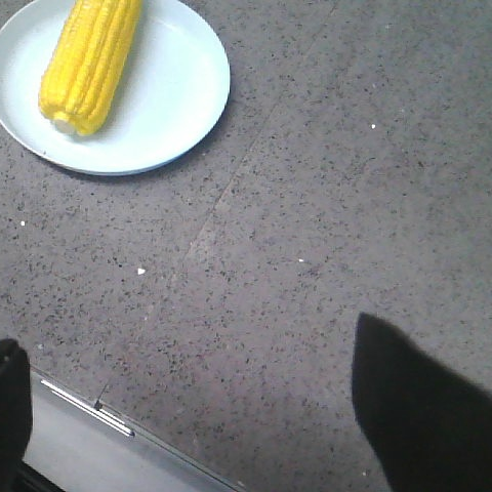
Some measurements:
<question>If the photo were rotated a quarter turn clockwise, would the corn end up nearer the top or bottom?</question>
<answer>top</answer>
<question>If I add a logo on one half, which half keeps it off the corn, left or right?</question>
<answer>right</answer>
